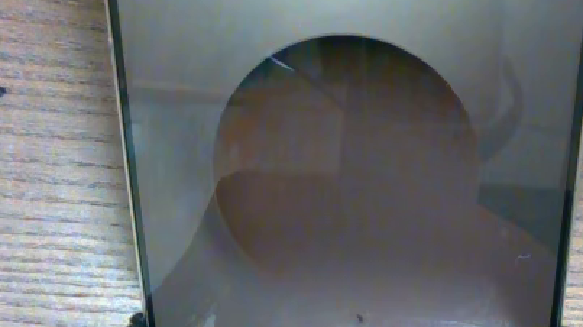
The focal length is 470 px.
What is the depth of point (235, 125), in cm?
8.7
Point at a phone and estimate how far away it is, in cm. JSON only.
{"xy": [353, 61], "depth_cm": 8.4}
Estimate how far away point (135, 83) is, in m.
0.084
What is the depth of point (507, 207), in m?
0.096
